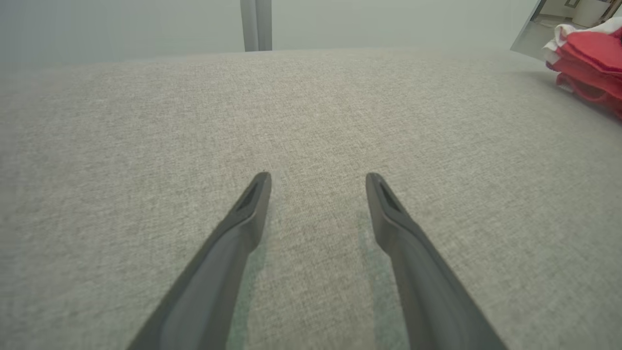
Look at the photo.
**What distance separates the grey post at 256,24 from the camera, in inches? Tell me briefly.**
The camera is separated from the grey post at 256,24 by 19.6 in.

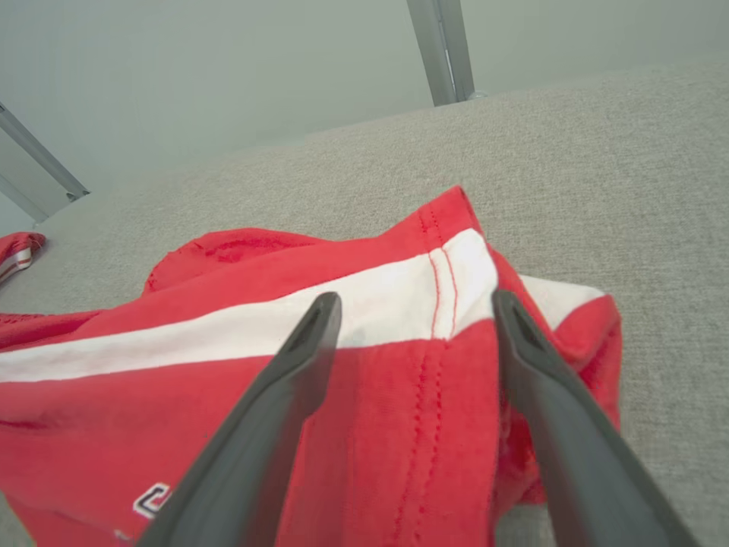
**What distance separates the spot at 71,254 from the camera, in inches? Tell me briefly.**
The camera is separated from the spot at 71,254 by 14.1 in.

